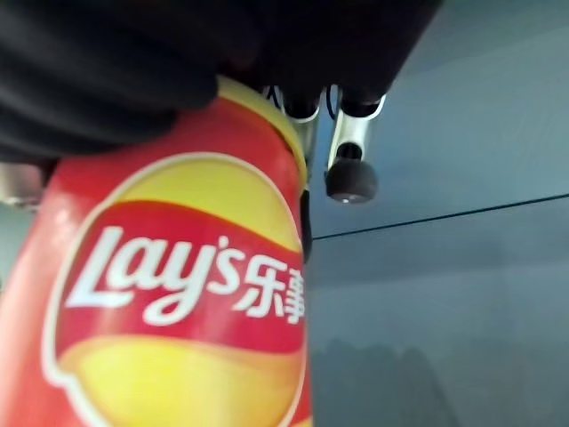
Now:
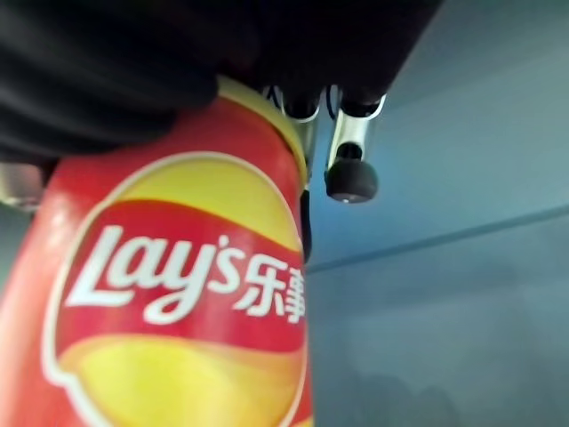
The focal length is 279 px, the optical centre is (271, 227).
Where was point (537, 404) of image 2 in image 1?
[510, 377]
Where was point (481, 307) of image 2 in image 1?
[469, 285]
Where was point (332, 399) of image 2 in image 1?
[320, 357]
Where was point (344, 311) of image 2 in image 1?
[337, 281]
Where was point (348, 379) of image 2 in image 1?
[336, 341]
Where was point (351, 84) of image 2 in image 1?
on the gripper
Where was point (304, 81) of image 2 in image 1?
on the gripper
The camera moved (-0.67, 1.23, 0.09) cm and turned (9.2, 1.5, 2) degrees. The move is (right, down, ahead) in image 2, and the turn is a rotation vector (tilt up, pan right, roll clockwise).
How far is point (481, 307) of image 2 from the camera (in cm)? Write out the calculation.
Match in image 1: (469, 285)
Lens distortion: small
With the camera's turn undone = (469, 285) rotated by (-9.2, -1.5, -2) degrees = (470, 325)
Parallax in y = 325 - 307 = 18 px
Pixels from centre = 325 - 227 = 98 px
Depth = (focal length * move down - pixels from centre * move ahead) / parallax = (279 * 1.23 - 98 * 0.09) / 18 = (343.17 - 8.82) / 18 = 334.35 / 18 = 18.6 cm
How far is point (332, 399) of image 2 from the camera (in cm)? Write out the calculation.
Match in image 1: (320, 357)
Lens distortion: small
With the camera's turn undone = (320, 357) rotated by (-9.2, -1.5, -2) degrees = (322, 414)
Parallax in y = 414 - 399 = 15 px
Pixels from centre = 414 - 227 = 187 px
Depth = (focal length * move down - pixels from centre * move ahead) / parallax = (279 * 1.23 - 187 * 0.09) / 15 = (343.17 - 16.83) / 15 = 326.34 / 15 = 21.8 cm
